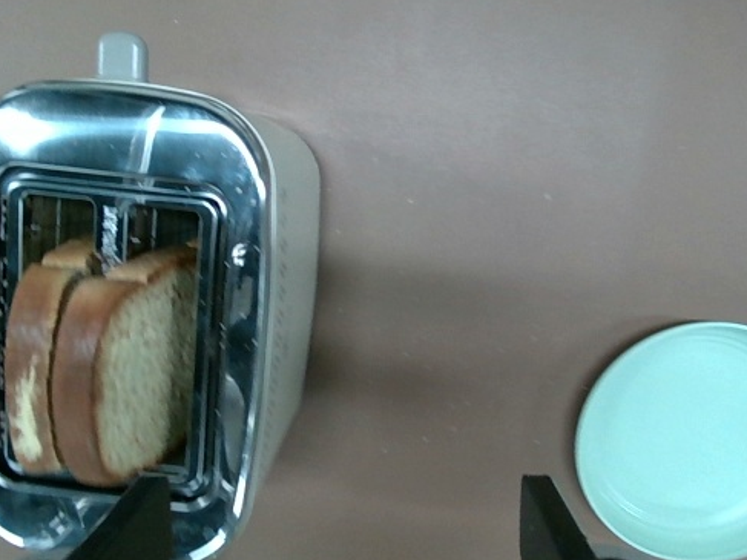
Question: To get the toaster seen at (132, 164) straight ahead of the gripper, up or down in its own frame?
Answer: up

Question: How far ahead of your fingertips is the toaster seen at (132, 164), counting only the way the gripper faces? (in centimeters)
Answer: about 12.4 cm

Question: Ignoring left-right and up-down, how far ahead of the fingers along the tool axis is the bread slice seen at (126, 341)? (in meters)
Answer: about 0.109 m

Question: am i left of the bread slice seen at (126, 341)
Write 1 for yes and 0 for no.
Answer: 0

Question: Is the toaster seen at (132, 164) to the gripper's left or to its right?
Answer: left

